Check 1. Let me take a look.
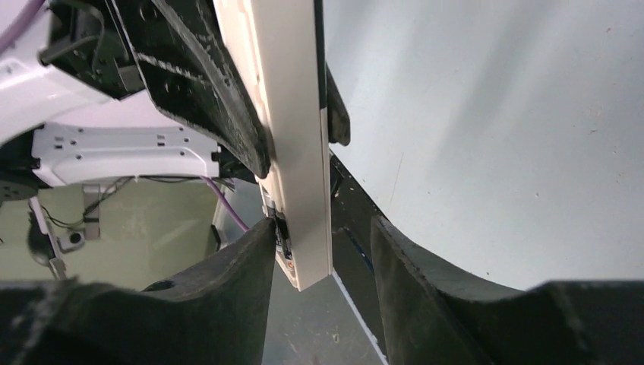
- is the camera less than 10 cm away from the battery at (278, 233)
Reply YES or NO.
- NO.
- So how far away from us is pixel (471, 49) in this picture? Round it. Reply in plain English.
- Roughly 29 cm from the viewpoint.
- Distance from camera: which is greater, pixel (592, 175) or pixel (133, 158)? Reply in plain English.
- Pixel (133, 158) lies farther out.
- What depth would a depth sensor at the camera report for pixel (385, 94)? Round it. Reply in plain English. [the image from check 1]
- Its depth is about 38 cm.
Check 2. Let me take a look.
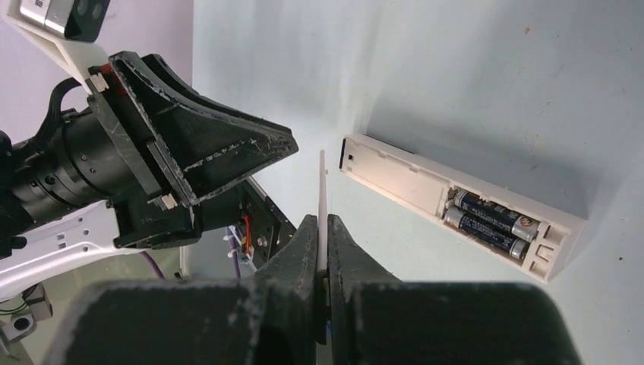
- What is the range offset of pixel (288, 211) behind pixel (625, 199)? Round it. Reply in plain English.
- Pixel (288, 211) is 23 cm farther back.
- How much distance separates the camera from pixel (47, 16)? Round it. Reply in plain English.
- 18 cm or so.
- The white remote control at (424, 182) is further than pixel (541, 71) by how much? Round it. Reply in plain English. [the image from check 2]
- Around 4 cm deeper.
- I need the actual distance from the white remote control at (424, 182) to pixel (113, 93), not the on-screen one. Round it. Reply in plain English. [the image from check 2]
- Approximately 19 cm.
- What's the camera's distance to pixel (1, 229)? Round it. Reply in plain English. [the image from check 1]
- Close to 97 cm.
